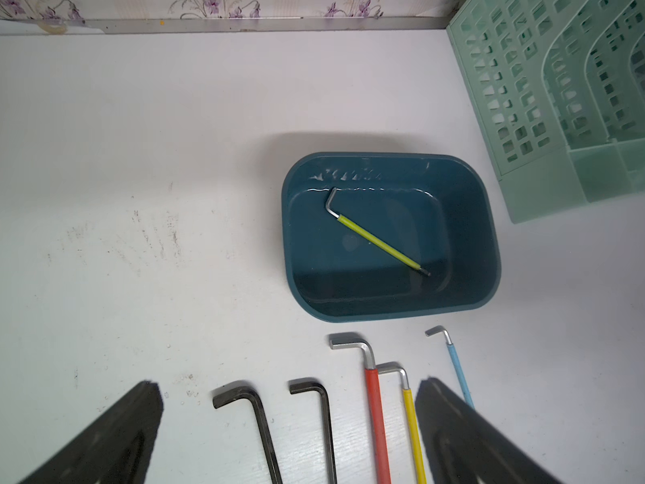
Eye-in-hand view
the green-yellow hex key at (379, 242) left-right relation to gripper:
right
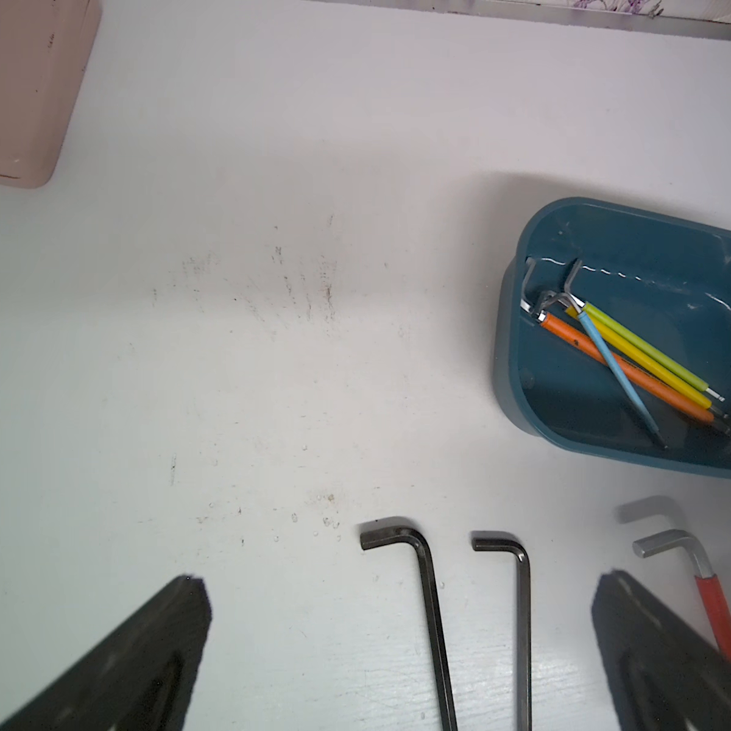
the storage box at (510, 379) left-right relation to gripper:
right
